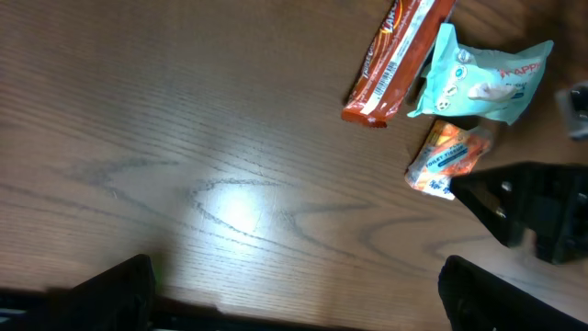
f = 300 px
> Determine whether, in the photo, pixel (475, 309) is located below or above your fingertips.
below
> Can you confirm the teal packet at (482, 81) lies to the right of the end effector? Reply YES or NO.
YES
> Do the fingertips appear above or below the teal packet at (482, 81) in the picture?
below
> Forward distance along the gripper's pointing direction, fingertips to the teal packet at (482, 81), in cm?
20 centimetres
